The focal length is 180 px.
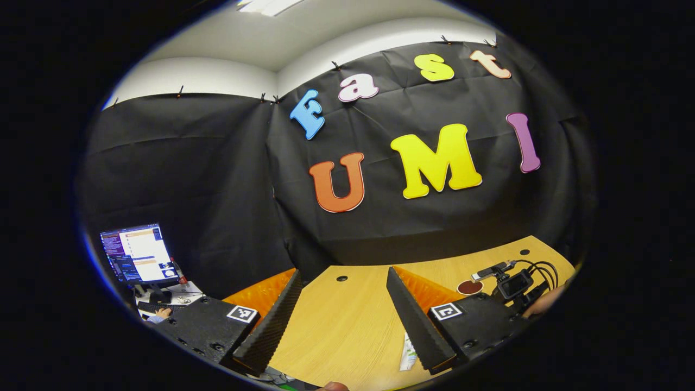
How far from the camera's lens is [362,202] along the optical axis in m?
0.761

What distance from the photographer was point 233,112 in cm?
79.4

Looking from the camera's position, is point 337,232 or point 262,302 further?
point 337,232

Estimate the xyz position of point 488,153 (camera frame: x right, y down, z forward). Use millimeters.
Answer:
(581, -205, 504)

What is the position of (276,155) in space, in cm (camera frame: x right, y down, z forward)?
(-42.7, -30.3, 97.7)

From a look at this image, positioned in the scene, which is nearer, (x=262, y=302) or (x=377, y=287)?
(x=262, y=302)

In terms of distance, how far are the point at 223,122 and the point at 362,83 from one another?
2.717 feet

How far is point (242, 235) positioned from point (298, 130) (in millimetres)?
738

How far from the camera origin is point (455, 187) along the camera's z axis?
1.911ft

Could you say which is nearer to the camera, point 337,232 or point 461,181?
point 461,181

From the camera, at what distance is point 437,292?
9.0 cm

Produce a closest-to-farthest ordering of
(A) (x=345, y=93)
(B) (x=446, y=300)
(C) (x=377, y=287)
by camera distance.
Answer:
(B) (x=446, y=300) < (C) (x=377, y=287) < (A) (x=345, y=93)

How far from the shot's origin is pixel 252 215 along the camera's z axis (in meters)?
0.856

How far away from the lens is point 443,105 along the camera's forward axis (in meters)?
0.557

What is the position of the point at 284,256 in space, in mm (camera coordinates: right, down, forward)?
(-370, 397, 958)

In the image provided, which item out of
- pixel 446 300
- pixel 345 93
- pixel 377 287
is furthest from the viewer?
pixel 345 93

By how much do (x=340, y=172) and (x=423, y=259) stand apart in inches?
23.32

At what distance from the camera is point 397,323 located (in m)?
0.330

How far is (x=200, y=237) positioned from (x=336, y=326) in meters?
0.747

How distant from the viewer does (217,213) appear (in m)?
0.703

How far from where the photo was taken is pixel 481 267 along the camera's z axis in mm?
446

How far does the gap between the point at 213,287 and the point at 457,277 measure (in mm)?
1089

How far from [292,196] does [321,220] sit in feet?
0.757
